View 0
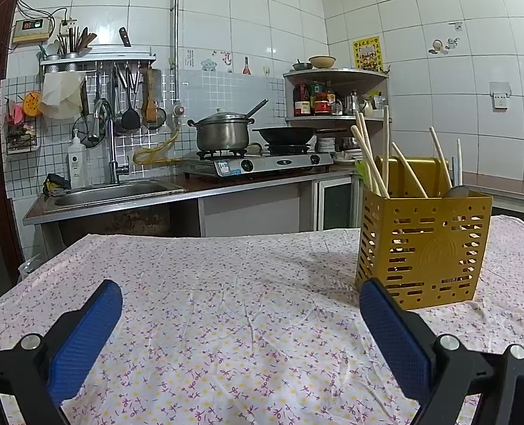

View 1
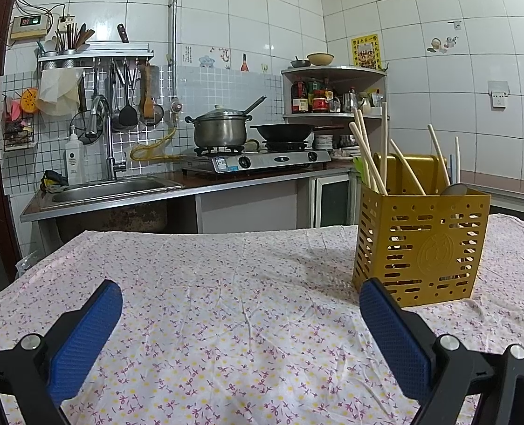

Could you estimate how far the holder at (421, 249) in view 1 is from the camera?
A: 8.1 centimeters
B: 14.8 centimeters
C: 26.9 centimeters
C
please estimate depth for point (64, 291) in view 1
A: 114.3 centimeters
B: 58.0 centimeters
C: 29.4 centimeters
C
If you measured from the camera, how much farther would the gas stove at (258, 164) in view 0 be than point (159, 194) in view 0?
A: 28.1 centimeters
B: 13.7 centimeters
A
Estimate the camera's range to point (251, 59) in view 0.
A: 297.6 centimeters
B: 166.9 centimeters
B
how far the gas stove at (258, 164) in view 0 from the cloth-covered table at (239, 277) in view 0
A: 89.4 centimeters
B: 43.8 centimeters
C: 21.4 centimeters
A
